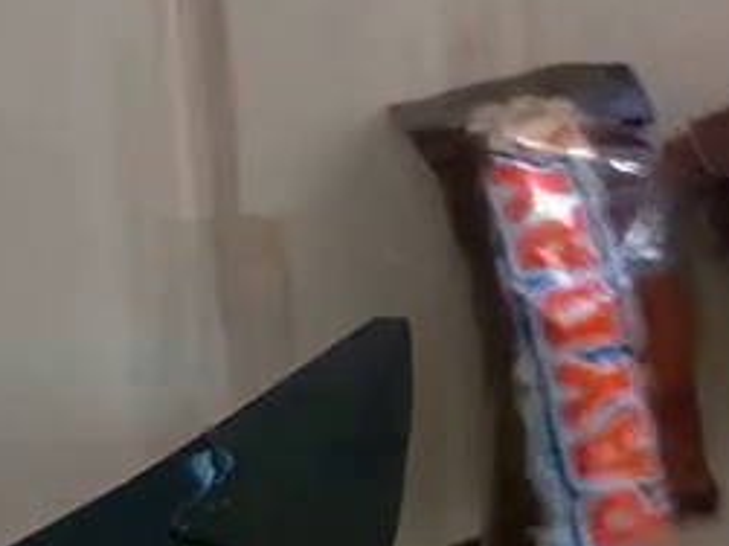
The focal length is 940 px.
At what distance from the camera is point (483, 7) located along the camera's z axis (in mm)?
155

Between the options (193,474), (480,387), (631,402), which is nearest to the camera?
(193,474)

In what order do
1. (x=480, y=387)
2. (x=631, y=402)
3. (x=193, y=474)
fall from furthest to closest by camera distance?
1. (x=480, y=387)
2. (x=631, y=402)
3. (x=193, y=474)

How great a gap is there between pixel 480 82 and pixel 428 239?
0.090 ft

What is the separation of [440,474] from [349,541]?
0.210ft

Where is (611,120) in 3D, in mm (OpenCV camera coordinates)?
(38, -23, 140)

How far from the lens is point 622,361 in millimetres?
127

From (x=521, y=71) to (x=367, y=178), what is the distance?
1.22 inches

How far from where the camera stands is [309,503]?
0.236ft

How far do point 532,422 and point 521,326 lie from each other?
13mm

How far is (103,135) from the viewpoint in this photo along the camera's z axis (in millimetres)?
152

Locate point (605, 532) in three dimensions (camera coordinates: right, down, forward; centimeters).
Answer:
(3.2, 3.5, 12.5)

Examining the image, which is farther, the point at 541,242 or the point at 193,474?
the point at 541,242

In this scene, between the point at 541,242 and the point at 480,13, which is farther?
the point at 480,13

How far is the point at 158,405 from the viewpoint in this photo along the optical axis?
147 mm

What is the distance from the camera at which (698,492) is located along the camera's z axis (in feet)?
0.429

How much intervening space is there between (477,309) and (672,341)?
29 millimetres

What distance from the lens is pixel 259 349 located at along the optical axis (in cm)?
14.8

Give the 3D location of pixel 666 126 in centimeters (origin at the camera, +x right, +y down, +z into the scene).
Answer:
(5.1, -2.4, 15.2)

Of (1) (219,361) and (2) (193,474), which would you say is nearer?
(2) (193,474)

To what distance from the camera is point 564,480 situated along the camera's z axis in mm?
125

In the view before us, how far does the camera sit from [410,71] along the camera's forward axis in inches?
6.04

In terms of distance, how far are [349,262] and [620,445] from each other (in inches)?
1.97
